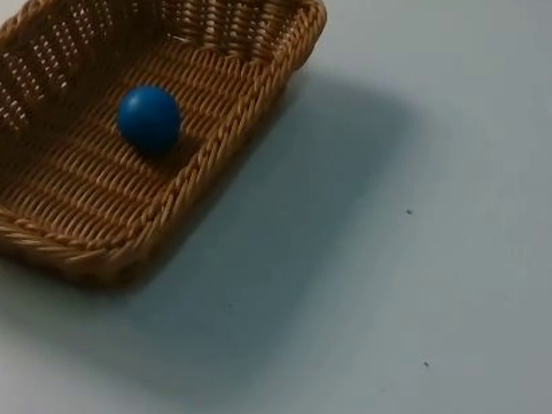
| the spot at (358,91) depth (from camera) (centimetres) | 64 |
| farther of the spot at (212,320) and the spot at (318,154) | spot at (318,154) |
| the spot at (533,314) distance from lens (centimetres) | 49 |
